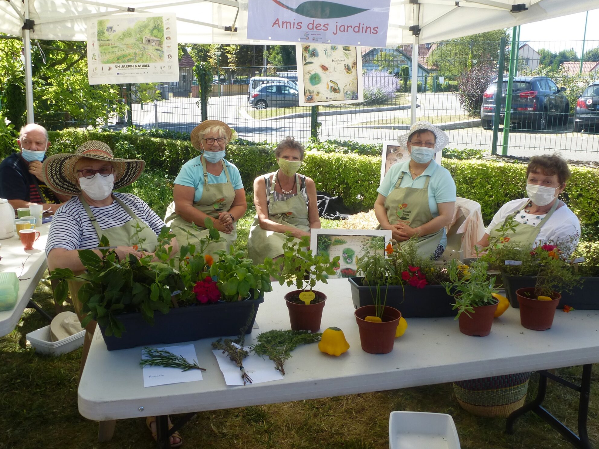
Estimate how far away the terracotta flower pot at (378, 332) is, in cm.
181.5
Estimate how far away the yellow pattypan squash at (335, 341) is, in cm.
181.9
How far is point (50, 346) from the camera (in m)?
3.490
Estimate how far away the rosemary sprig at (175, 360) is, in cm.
174.2
